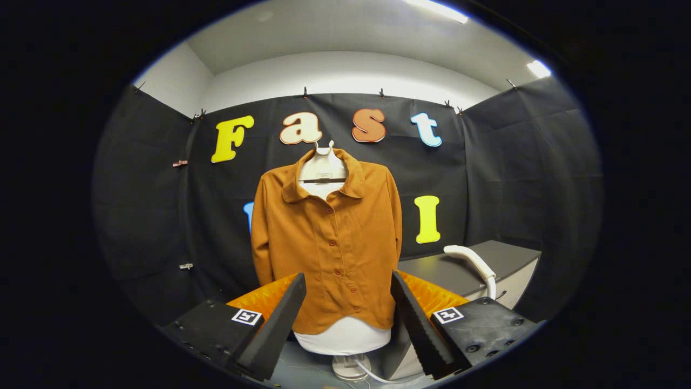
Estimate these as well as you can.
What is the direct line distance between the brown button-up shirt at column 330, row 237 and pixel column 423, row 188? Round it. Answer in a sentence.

My estimate is 30 inches.

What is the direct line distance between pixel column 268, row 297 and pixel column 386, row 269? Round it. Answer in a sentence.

My estimate is 17 inches.

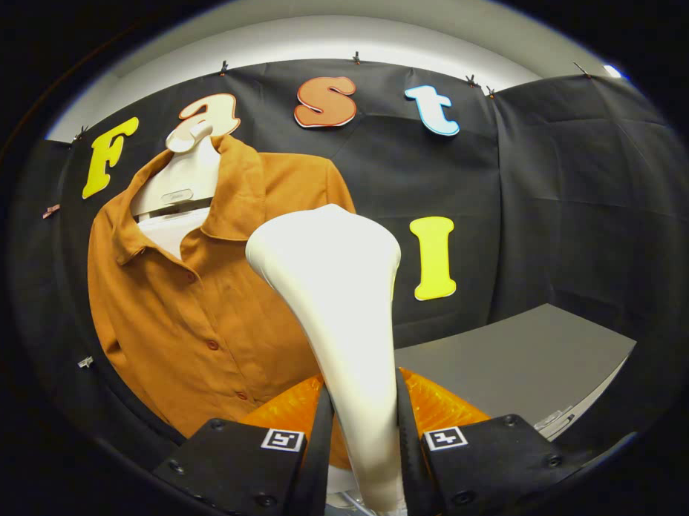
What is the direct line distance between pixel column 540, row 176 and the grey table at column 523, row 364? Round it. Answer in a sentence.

My estimate is 34 inches.

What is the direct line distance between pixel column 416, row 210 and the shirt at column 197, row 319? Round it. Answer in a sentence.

My estimate is 29 inches.

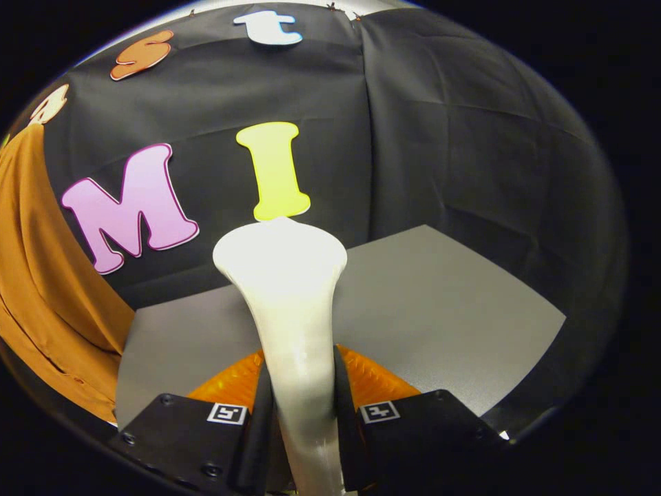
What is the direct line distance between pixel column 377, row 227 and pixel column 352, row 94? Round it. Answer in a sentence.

My estimate is 23 inches.

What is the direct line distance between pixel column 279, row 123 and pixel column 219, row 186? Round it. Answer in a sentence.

My estimate is 10 inches.

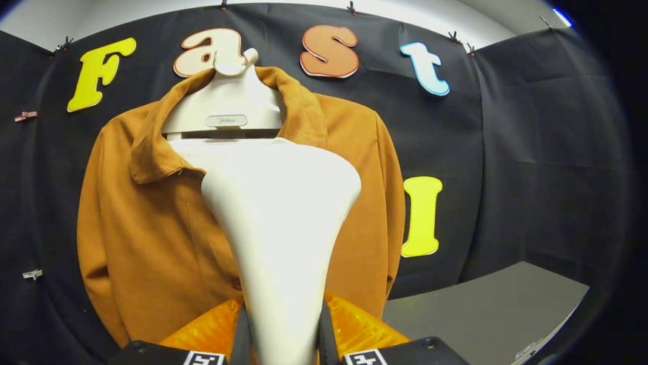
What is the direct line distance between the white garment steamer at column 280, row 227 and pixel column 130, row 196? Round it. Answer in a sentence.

My estimate is 9 inches.

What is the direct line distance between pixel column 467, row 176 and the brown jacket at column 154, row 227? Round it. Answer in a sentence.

My estimate is 41 inches.

